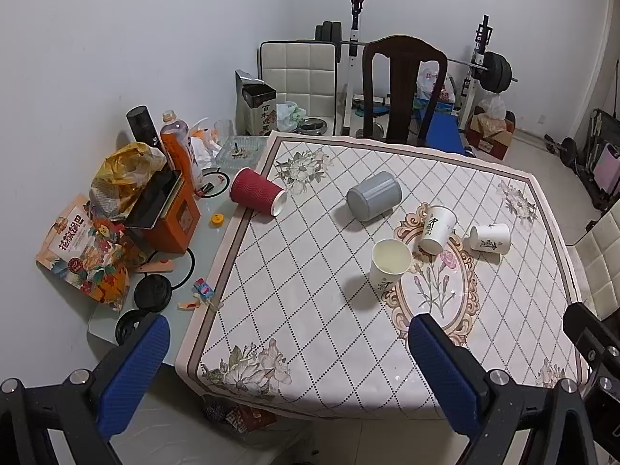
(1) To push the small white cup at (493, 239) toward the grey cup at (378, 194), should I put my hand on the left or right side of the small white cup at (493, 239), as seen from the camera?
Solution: right
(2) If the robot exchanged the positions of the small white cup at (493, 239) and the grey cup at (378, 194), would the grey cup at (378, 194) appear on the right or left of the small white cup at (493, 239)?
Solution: right
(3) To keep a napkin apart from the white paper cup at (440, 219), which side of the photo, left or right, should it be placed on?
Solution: left
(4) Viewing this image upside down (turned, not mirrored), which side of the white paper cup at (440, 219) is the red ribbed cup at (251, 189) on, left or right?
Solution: right
